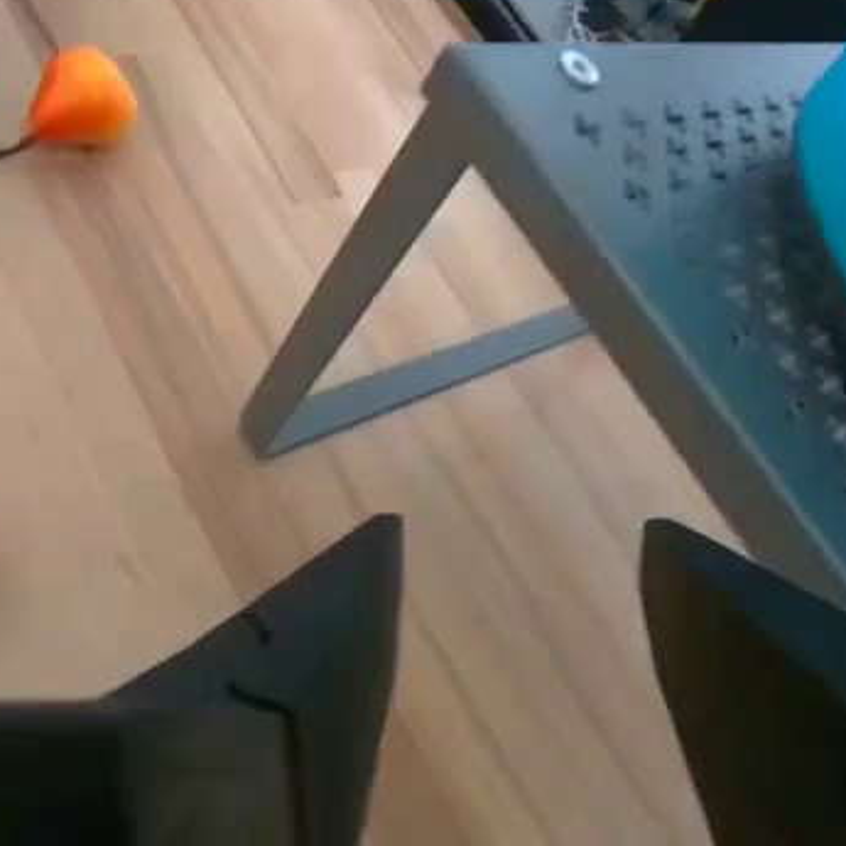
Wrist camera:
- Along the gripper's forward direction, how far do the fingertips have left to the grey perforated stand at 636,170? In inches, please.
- About 2.4 inches along the axis.
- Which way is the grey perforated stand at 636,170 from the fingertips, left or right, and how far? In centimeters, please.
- Probably 2.1 centimeters to the right.
